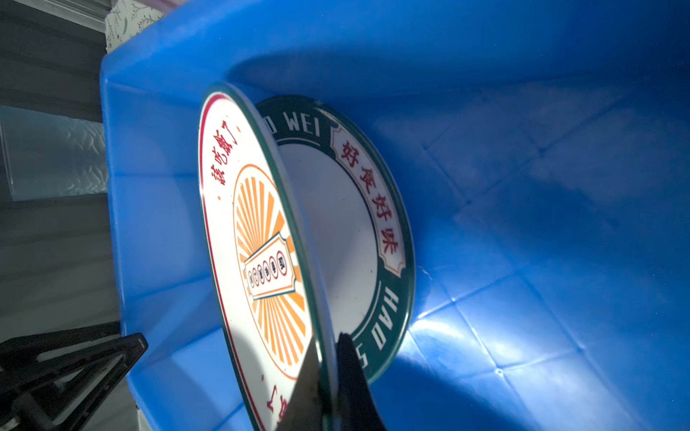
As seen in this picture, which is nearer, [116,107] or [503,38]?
[503,38]

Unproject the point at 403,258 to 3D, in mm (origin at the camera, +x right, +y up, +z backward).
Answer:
(38, -25, -131)

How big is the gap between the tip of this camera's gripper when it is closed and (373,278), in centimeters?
5.9

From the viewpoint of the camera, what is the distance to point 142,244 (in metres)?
0.197

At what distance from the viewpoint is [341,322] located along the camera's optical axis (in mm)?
162

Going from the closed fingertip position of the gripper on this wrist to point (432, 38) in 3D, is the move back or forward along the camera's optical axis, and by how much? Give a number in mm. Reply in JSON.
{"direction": "back", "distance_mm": 17}

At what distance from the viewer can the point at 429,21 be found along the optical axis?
7.0 cm

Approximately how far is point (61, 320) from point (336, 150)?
25.73 inches

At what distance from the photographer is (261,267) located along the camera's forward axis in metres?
0.159

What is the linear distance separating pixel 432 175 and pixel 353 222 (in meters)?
0.052

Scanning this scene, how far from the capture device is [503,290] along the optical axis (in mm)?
120

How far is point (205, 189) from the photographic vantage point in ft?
0.639

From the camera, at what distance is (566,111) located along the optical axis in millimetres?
100

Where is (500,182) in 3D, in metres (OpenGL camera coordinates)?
(0.081, 0.012, -0.116)

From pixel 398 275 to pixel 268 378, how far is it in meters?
0.114

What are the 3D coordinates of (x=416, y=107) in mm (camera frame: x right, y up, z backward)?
(46, 54, -134)

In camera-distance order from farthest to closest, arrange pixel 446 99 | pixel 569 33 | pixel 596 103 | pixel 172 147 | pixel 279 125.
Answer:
pixel 172 147
pixel 279 125
pixel 446 99
pixel 596 103
pixel 569 33

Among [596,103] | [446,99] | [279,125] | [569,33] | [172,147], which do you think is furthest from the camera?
[172,147]

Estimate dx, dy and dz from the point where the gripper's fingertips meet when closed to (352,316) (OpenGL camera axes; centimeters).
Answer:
(1.4, -1.4, -6.4)

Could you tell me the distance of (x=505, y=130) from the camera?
113 millimetres

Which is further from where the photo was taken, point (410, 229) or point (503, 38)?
point (410, 229)

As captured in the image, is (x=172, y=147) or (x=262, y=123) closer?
(x=262, y=123)

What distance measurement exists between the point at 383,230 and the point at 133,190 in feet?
0.625

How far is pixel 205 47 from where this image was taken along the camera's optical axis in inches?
4.36

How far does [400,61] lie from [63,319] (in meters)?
0.704

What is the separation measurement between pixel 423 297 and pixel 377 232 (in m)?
0.046

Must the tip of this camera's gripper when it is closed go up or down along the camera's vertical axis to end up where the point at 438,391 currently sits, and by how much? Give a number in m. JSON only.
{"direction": "down", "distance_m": 0.051}
